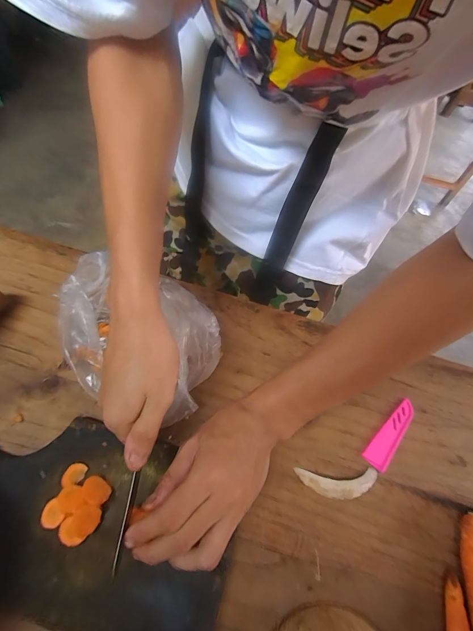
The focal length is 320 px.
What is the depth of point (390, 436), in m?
0.339
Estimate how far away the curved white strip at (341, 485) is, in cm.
30.4
